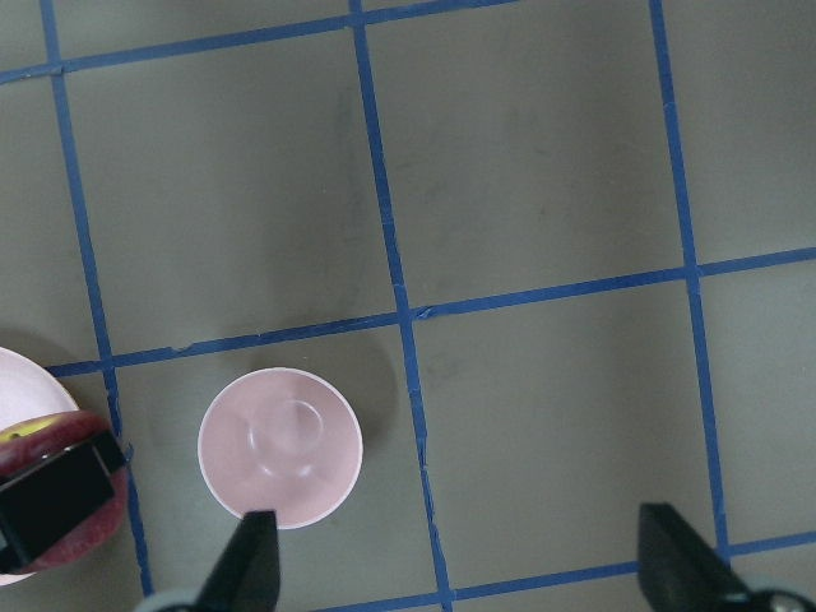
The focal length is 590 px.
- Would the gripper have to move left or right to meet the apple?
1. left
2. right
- 1
